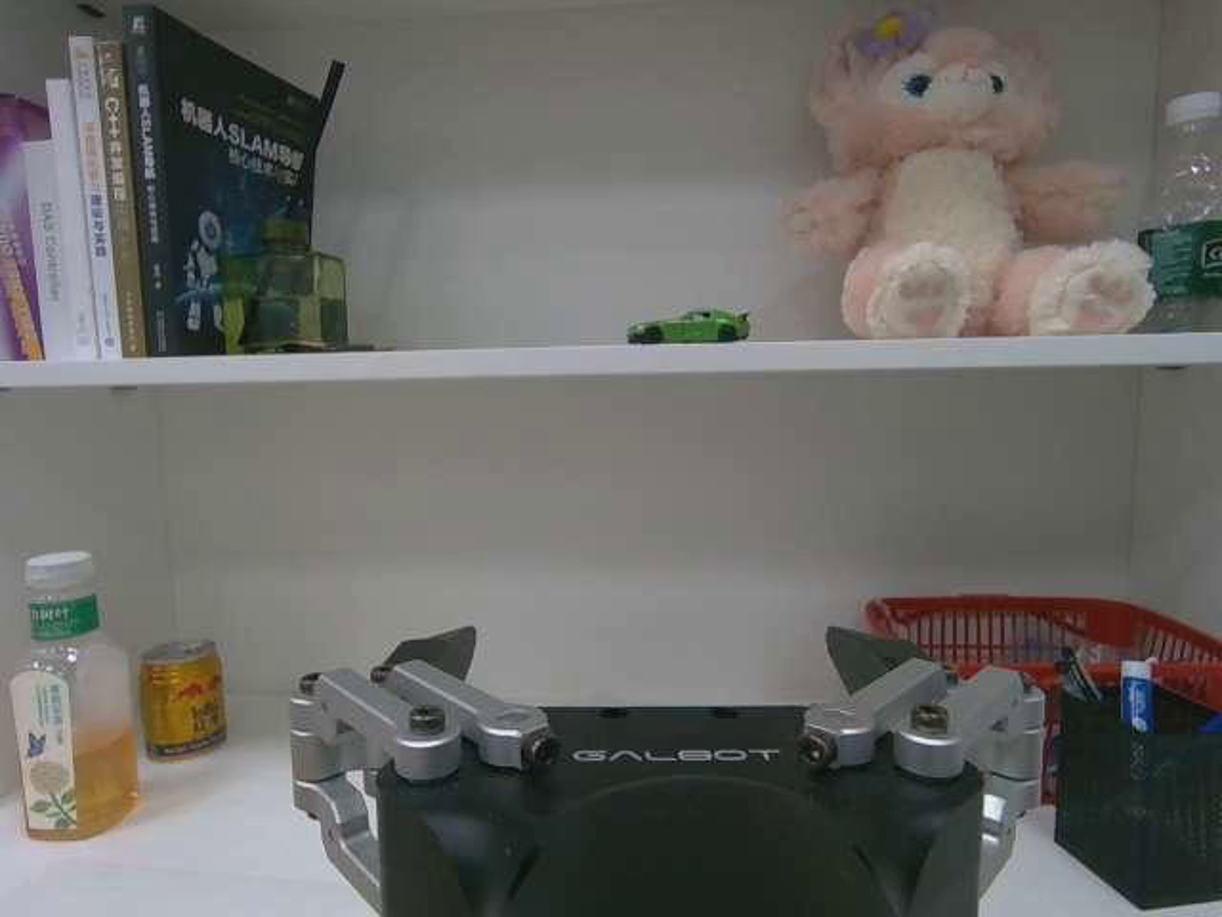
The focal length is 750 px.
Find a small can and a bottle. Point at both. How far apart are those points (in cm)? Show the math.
Small can: at (184, 698), depth ≈ 64.9 cm
Bottle: at (67, 698), depth ≈ 52.6 cm
Gap in the image plane ≈ 3.9 cm
Depth gap = 64.9 - 52.6 = 12.3 cm
Straight-line distance = √(gap in the image plane² + depth gap²) = √(3.9² + 12.3²) = 12.9 cm
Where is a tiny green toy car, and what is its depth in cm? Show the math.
Position in the image: (688, 325)
Opposite edges: (628, 328), (749, 325)
Apparent size = √((749 - 628)² + (328 - 325)²) = 121 px
True size ≈ 8.1 cm
Depth = focal length · true size / apparent size = 750 · 8.1 / 121 = 50.2 cm
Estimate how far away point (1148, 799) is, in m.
0.451
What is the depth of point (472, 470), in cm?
74.9
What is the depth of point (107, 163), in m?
0.557
